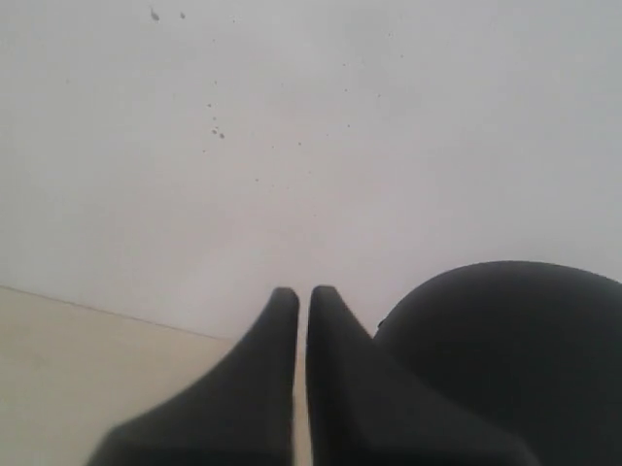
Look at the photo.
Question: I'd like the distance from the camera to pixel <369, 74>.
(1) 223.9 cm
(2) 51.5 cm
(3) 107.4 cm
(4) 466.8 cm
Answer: 2

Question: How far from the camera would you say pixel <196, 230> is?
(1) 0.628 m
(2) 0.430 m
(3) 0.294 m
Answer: 1

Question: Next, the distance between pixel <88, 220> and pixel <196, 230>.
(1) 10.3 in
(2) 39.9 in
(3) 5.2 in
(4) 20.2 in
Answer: 3

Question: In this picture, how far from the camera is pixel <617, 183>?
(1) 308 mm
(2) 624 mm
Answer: 2

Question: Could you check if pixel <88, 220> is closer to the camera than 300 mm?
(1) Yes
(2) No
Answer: 2

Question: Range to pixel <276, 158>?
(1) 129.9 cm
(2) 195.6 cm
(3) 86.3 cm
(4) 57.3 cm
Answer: 4

